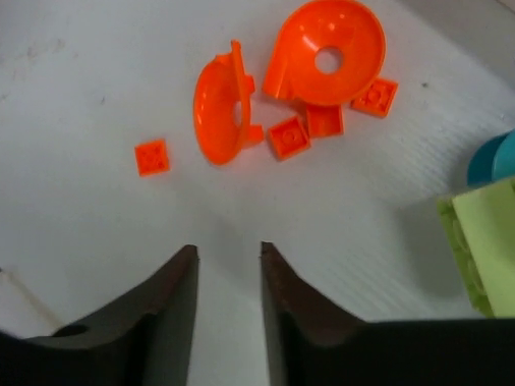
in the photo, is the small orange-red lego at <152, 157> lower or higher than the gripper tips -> Higher
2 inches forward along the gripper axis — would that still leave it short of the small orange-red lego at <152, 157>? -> Yep
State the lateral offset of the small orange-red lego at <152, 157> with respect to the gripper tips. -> Left by 1.6 inches
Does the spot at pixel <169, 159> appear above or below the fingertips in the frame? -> Above
